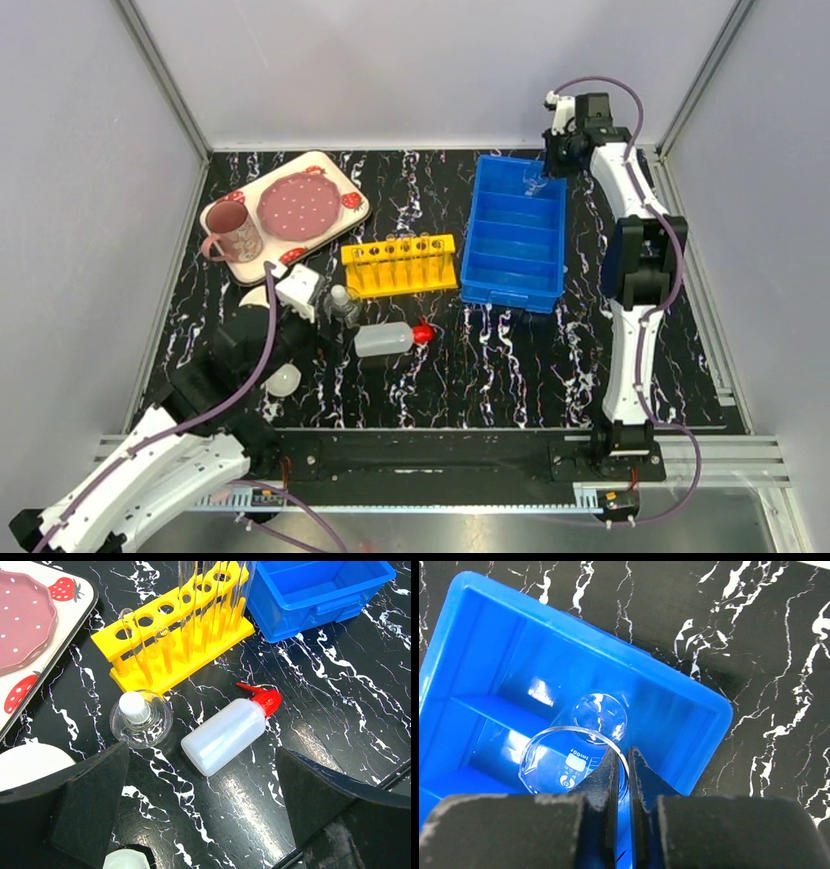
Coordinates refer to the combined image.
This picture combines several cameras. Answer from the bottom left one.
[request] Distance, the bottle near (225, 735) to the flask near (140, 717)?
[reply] ~10.2 cm
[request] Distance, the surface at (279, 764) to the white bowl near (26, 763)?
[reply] ~27.3 cm
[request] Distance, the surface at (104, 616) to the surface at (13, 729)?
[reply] ~22.5 cm
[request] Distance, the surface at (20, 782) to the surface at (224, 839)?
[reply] ~24.2 cm
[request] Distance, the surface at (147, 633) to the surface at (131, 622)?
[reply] ~2.8 cm
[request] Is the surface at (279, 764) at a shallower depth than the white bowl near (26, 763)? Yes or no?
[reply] yes
